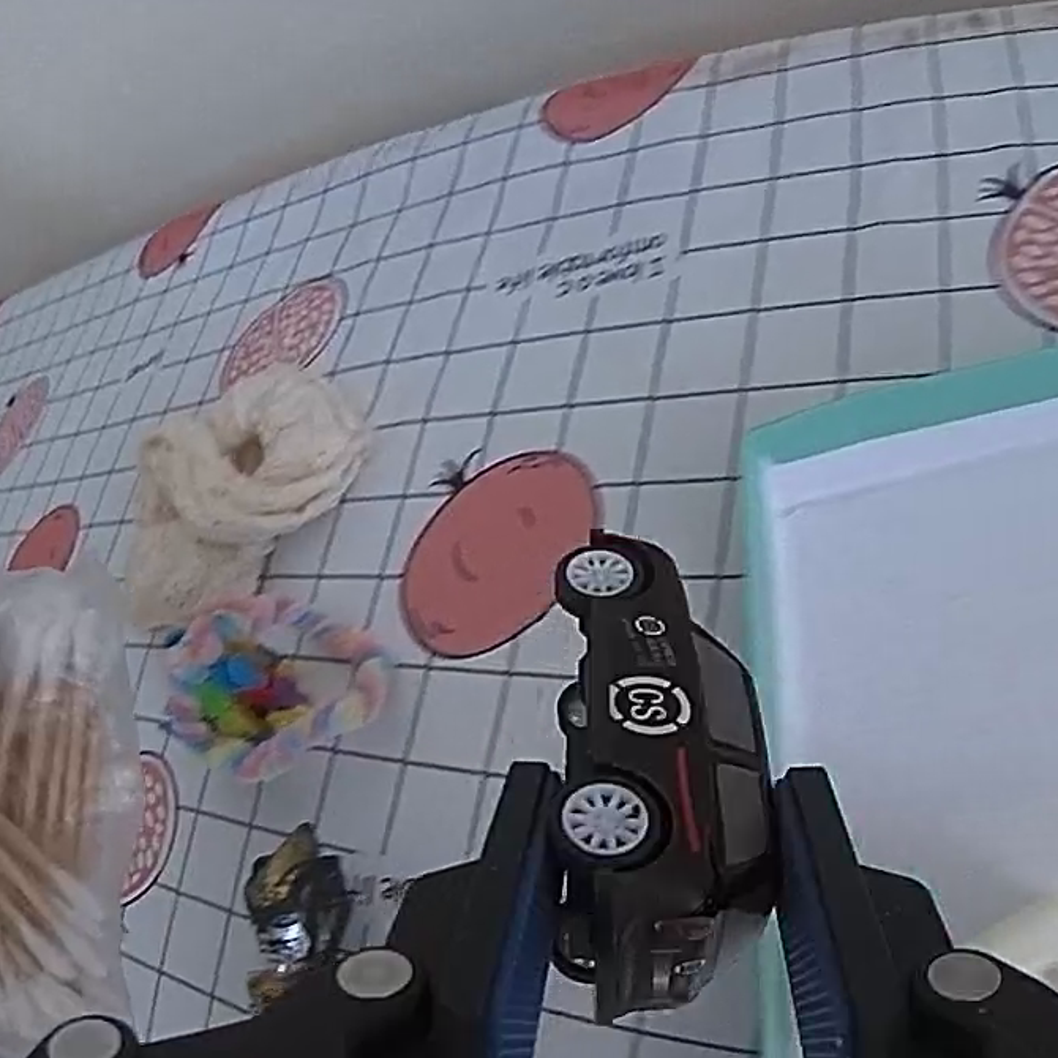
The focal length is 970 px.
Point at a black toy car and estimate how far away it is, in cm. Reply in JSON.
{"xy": [659, 823], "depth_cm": 10.6}
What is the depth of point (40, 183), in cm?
55.1
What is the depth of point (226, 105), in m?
0.47
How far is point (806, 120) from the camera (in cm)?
31.2
